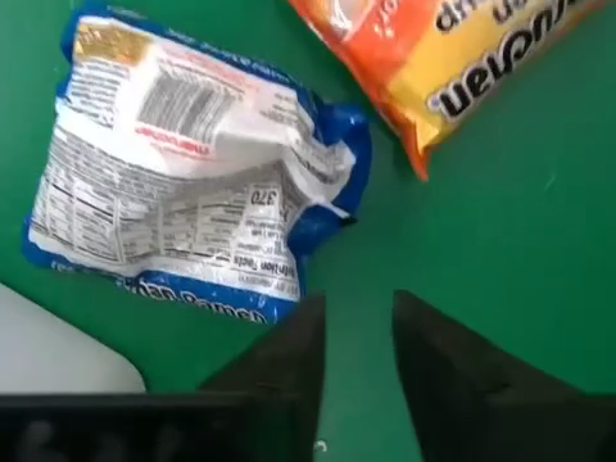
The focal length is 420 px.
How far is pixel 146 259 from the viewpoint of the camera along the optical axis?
0.172 m

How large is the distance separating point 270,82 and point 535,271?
0.147m

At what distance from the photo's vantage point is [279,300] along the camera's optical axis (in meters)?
0.161

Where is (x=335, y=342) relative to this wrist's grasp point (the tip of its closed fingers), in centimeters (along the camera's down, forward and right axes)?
(3.4, 9.2, 0.0)

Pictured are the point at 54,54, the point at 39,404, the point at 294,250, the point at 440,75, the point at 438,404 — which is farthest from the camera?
the point at 54,54

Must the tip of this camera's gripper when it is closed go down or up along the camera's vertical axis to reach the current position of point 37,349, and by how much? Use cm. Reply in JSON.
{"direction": "down", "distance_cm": 3.1}

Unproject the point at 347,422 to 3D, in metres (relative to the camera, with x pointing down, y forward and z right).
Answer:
(0.097, 0.207, 0.020)

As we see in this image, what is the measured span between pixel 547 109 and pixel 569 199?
42 mm

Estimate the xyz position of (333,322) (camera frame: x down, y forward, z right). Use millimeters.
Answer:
(44, 200, 12)

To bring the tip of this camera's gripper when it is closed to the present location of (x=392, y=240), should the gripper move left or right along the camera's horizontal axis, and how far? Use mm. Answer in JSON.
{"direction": "right", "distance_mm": 26}

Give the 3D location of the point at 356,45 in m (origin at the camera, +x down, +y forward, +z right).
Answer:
(-0.067, 0.151, 0.018)

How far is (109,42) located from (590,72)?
20.0 cm

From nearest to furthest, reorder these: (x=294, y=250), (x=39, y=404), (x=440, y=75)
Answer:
(x=39, y=404) < (x=440, y=75) < (x=294, y=250)

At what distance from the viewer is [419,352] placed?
0.082 meters

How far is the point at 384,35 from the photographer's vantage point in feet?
0.482

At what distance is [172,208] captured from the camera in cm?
16.0

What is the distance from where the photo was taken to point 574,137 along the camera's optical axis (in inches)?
7.18

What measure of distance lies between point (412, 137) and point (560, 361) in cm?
13.5

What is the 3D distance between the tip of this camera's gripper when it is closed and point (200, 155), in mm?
79

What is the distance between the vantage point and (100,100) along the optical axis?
0.153m

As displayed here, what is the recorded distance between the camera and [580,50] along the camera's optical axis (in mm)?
177

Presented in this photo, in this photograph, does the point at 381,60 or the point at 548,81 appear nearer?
the point at 381,60

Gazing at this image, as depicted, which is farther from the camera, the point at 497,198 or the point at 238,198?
the point at 497,198

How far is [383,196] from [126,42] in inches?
4.73

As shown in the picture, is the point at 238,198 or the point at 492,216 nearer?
the point at 238,198

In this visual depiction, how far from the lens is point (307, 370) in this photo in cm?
7.0

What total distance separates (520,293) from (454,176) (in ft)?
0.211
